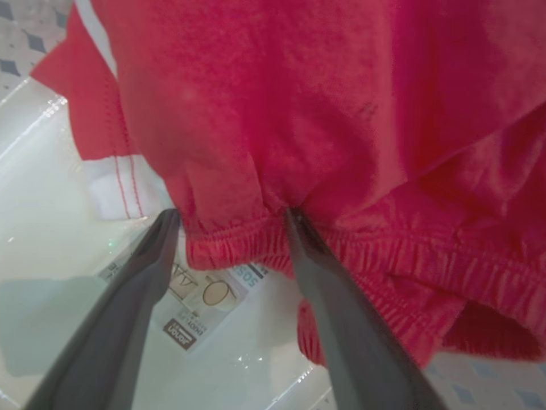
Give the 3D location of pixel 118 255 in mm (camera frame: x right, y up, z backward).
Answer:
(-72, -24, -123)

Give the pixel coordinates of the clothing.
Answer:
(333, 113)

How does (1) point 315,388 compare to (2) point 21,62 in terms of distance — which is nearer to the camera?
(2) point 21,62

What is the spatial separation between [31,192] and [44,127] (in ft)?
0.096

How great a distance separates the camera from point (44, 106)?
105mm

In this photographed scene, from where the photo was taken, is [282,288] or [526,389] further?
[282,288]

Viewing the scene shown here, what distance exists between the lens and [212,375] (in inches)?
5.31

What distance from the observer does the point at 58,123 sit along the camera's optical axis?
0.355ft

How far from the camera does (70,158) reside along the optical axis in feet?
0.367

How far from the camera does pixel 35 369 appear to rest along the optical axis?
116mm

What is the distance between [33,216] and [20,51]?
0.068 metres

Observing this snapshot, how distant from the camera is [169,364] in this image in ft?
0.421

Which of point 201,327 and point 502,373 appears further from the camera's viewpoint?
point 201,327

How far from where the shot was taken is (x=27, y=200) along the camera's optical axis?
10.9 centimetres

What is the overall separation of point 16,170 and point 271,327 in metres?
0.138

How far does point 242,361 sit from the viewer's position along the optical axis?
138 mm

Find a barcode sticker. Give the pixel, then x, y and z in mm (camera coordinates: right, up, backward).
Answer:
(196,296), at (-35, -42, -127)

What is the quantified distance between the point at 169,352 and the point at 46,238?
0.077m

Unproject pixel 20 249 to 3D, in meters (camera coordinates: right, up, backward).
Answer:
(-0.113, -0.020, -0.111)
